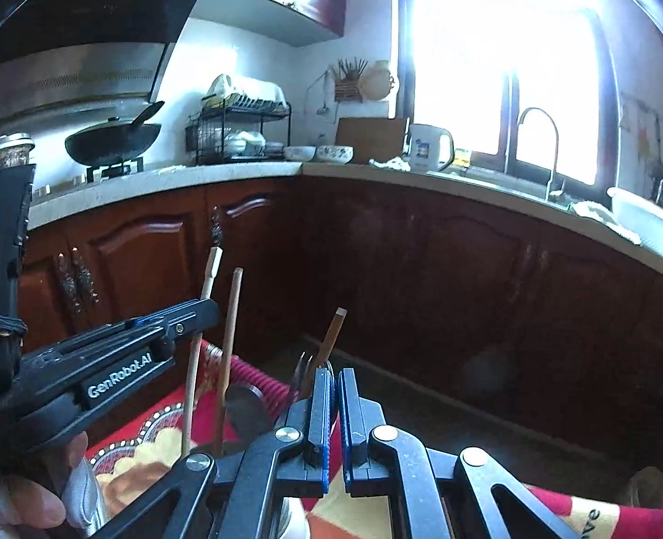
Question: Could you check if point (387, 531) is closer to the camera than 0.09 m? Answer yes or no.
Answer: no

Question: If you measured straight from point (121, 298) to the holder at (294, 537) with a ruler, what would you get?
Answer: 0.674 m

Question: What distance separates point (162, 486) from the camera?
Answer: 0.046 m

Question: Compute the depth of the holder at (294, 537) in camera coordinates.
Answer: 0.125 m

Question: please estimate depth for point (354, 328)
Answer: 1.077 m

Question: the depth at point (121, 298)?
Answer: 0.569 m

